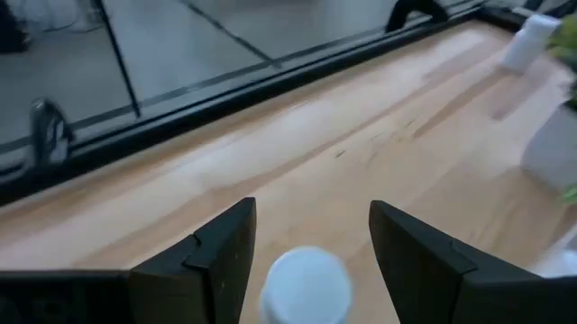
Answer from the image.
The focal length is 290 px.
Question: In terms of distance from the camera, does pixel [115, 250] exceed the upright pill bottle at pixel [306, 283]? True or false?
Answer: true

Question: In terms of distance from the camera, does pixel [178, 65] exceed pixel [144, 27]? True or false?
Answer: false

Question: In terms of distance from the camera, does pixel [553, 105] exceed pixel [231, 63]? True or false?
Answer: false

